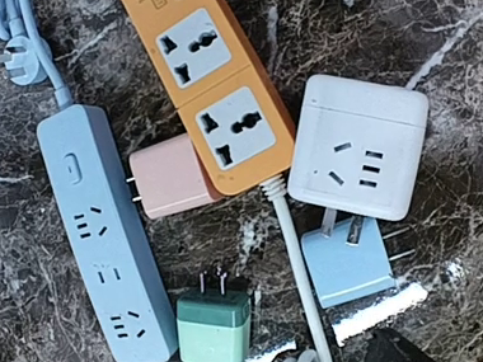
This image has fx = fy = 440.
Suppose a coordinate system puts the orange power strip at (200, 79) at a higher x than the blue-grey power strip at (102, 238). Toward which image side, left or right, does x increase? right
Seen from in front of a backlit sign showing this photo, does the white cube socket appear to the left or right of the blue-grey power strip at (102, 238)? right
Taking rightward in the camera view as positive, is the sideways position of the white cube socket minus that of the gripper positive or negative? positive
